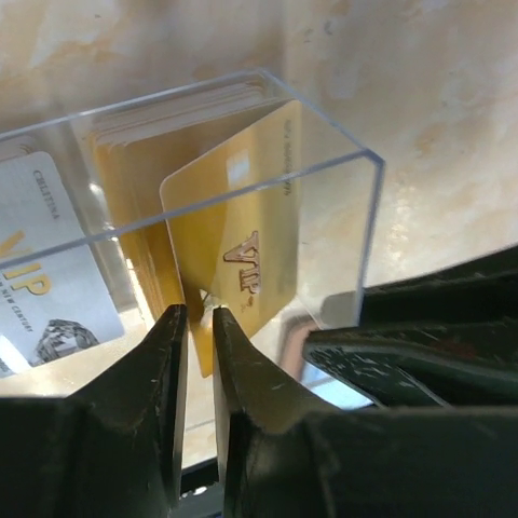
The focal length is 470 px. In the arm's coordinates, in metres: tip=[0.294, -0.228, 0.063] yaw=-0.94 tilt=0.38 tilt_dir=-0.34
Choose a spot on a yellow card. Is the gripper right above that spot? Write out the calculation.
Yellow card: pixel (232, 237)
Spot straight below the gripper: (159, 237)
Offset right in the image ≈ 0.012 m
Offset up in the image ≈ 0.026 m
Image right, in the arm's axes = (cos(yaw), sin(yaw)) = (cos(-0.94), sin(-0.94)) = (0.590, -0.808)
Image up, in the arm's axes = (-sin(yaw), cos(yaw)) = (0.808, 0.590)
Move = offset right × image right + offset up × image up = 0.012 × (0.590, -0.808) + 0.026 × (0.808, 0.590) = (0.028, 0.006) m
New position = tip + move = (0.294, -0.228) + (0.028, 0.006) = (0.322, -0.222) m
Distance to move = √(0.028² + 0.006²) = 0.029 m
Lined up (within 0.02 m)? 0.029 ≥ 0.02, so no
